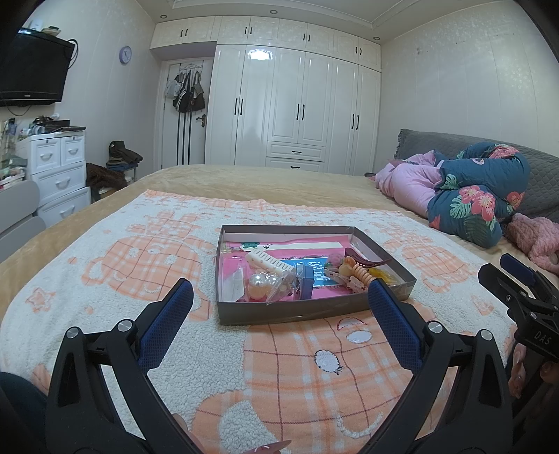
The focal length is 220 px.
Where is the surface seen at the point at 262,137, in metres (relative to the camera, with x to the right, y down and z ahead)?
(-0.219, -1.100, 2.622)

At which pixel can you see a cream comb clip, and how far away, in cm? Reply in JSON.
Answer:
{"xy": [269, 262], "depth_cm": 31.2}

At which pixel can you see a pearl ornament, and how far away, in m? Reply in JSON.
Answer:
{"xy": [260, 285], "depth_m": 0.274}

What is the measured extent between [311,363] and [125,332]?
0.638 ft

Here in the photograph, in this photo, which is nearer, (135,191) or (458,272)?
(458,272)

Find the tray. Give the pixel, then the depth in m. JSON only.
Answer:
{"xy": [297, 312], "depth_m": 0.245}

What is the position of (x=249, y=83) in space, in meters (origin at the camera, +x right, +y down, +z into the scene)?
(-0.384, -1.782, 2.335)

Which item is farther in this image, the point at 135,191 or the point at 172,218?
the point at 135,191

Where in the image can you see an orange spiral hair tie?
(361, 274)

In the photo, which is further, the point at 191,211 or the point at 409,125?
the point at 409,125

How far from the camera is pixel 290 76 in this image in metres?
2.363

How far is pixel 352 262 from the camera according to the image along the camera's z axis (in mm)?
323

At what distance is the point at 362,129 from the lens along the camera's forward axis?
272.4cm

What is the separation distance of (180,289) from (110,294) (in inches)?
9.72

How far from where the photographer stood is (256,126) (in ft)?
8.399

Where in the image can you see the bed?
(244,182)

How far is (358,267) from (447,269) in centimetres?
27.6

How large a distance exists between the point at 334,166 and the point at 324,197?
213.8 centimetres

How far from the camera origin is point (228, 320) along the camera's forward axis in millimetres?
232

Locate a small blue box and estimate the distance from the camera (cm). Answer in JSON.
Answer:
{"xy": [306, 285], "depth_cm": 27.9}

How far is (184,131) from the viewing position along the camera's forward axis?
288.2cm

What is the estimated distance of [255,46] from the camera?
2134 mm

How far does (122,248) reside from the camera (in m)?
0.340
